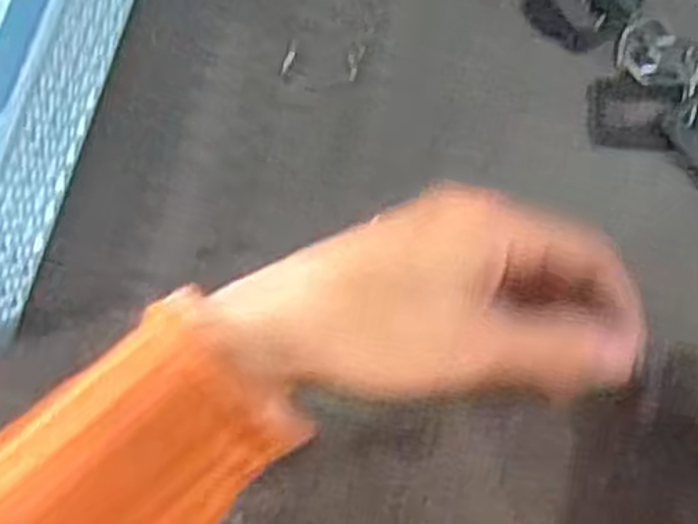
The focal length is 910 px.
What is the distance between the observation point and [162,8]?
0.447 m

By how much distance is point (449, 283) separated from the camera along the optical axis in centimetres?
26.9

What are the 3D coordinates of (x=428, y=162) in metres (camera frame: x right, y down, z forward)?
(0.036, -0.043, 0.399)

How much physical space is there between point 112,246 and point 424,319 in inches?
7.07

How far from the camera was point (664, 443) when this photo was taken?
0.344m

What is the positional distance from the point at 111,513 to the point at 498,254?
0.132 m

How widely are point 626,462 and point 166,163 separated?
23.1cm

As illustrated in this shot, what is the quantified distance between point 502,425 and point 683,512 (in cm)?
7.8

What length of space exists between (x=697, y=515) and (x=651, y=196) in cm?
13.7

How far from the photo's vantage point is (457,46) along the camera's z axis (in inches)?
16.62

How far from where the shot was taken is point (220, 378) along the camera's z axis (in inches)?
10.16

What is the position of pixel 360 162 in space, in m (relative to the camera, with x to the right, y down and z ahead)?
(0.007, -0.043, 0.402)

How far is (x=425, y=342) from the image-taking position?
265mm

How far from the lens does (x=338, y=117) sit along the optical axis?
41.4 cm

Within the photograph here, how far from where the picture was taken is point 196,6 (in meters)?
0.446

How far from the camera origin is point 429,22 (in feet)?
1.405

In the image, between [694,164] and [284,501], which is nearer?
[284,501]

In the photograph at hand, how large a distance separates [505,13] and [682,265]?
0.147 m

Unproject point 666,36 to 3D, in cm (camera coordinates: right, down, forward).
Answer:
(14.9, -10.5, 41.3)
